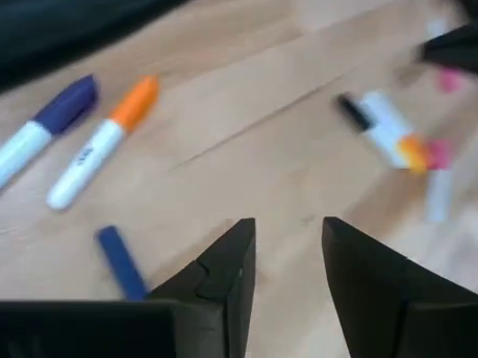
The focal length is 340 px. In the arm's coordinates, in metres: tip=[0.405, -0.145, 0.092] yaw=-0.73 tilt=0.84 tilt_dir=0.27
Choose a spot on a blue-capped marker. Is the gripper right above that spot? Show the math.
Blue-capped marker: at (68, 108)
Where the gripper would land: (189, 258)
Error right in the picture ~ -0.073 m
Error up in the picture ~ 0.068 m
Picture right, in the arm's axes = (cos(yaw), sin(yaw)) = (cos(-0.73), sin(-0.73)) = (0.745, -0.667)
Picture up, in the arm's axes = (-sin(yaw), cos(yaw)) = (0.667, 0.745)
Move = error right * picture right + error up * picture up = -0.073 * (0.745, -0.667) + 0.068 * (0.667, 0.745) = (-0.009, 0.099) m
Target = tip + move = (0.405, -0.145) + (-0.009, 0.099) = (0.396, -0.046) m
Length of the move = sqrt((-0.009)**2 + 0.099**2) = 0.099 m
Lined up (within 0.02 m)? 0.099 >= 0.02, so no
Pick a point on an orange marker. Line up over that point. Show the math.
Orange marker: at (135, 105)
Where the gripper would land: (189, 258)
Error right in the picture ~ -0.042 m
Error up in the picture ~ 0.078 m
Picture right, in the arm's axes = (cos(yaw), sin(yaw)) = (cos(-0.73), sin(-0.73)) = (0.745, -0.667)
Picture up, in the arm's axes = (-sin(yaw), cos(yaw)) = (0.667, 0.745)
Move = error right * picture right + error up * picture up = -0.042 * (0.745, -0.667) + 0.078 * (0.667, 0.745) = (0.021, 0.086) m
Target = tip + move = (0.405, -0.145) + (0.021, 0.086) = (0.426, -0.059) m
Length of the move = sqrt(0.021**2 + 0.086**2) = 0.089 m
Lined up to begin with (within 0.02 m)? 0.089 >= 0.02, so no
